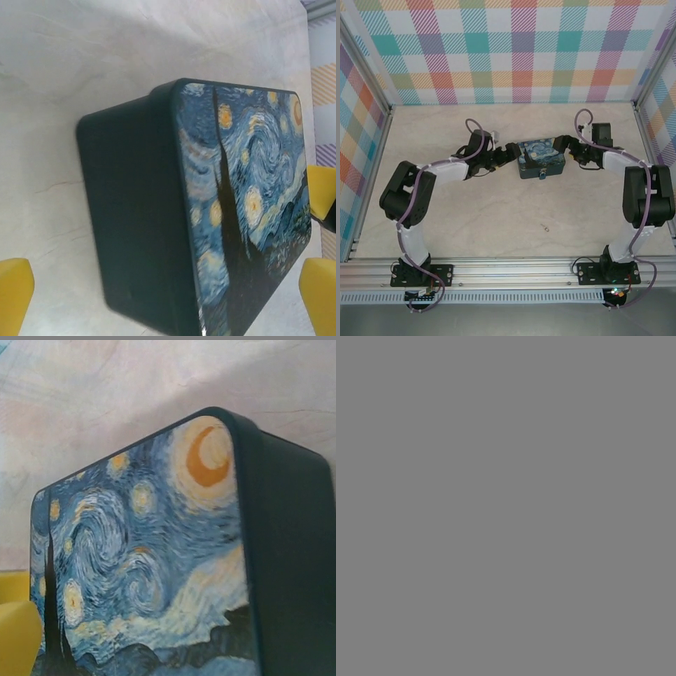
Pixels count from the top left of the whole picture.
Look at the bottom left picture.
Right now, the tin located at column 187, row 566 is 2.3 centimetres from the gripper tips.
